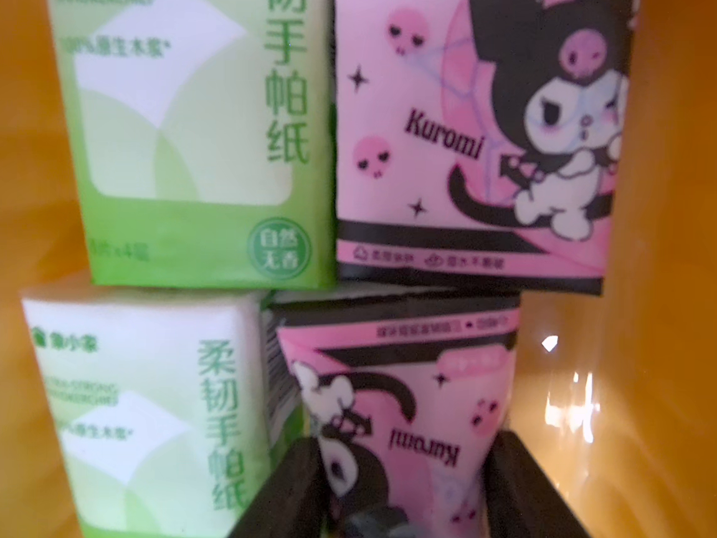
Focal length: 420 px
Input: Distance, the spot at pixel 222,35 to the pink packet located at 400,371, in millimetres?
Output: 64 millimetres.
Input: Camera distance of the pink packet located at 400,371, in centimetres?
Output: 7.7 centimetres.
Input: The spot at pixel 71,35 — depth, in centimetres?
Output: 7.8 centimetres.
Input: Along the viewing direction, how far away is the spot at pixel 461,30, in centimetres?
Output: 6.5 centimetres.
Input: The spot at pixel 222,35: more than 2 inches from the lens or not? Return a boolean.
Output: True
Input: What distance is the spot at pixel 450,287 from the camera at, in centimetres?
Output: 7.8 centimetres.
